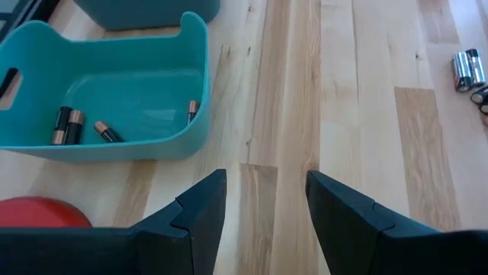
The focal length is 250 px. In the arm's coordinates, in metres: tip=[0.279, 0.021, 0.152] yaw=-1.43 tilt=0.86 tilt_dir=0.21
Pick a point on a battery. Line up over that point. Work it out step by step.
Battery: at (461, 69)
Going straight down, the gripper lands at: (270, 233)
Error right in the image ≈ 0.233 m
Error up in the image ≈ 0.173 m
Image right, in the arm's axes = (cos(yaw), sin(yaw)) = (cos(-1.43), sin(-1.43)) = (0.140, -0.990)
Image up, in the arm's axes = (-sin(yaw), cos(yaw)) = (0.990, 0.140)
Move = error right × image right + error up × image up = 0.233 × (0.140, -0.990) + 0.173 × (0.990, 0.140) = (0.204, -0.206) m
Goal = tip + move = (0.279, 0.021) + (0.204, -0.206) = (0.483, -0.185) m
Distance to move = √(0.204² + (-0.206)²) = 0.290 m
Already lined up (within 0.02 m)? 0.290 ≥ 0.02, so no
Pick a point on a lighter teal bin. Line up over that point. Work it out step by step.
Lighter teal bin: at (131, 80)
Going straight down, the gripper lands at: (270, 233)
Error right in the image ≈ -0.166 m
Error up in the image ≈ 0.179 m
Image right, in the arm's axes = (cos(yaw), sin(yaw)) = (cos(-1.43), sin(-1.43)) = (0.140, -0.990)
Image up, in the arm's axes = (-sin(yaw), cos(yaw)) = (0.990, 0.140)
Move = error right × image right + error up × image up = -0.166 × (0.140, -0.990) + 0.179 × (0.990, 0.140) = (0.154, 0.189) m
Goal = tip + move = (0.279, 0.021) + (0.154, 0.189) = (0.433, 0.210) m
Distance to move = √(0.154² + 0.189²) = 0.244 m
Already lined up (within 0.02 m)? 0.244 ≥ 0.02, so no
